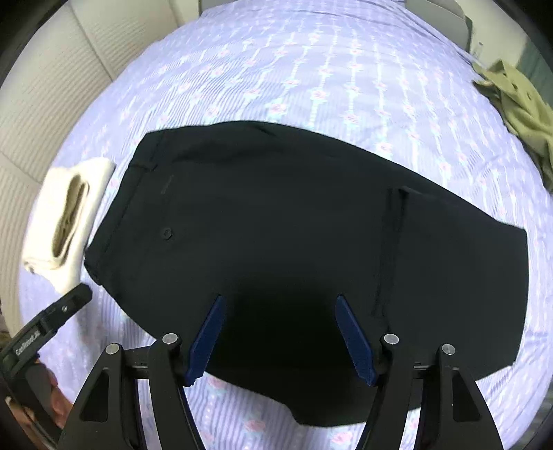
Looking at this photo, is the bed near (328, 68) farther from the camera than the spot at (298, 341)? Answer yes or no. Yes.
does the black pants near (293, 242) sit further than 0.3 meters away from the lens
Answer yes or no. No.
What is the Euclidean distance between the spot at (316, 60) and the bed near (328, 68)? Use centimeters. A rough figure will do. Just about 4 centimeters.
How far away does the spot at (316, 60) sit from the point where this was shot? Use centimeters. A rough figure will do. The spot at (316, 60) sits about 30 centimeters away.
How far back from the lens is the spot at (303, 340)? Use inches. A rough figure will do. Maybe 6 inches.
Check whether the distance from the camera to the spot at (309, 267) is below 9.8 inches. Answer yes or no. Yes.
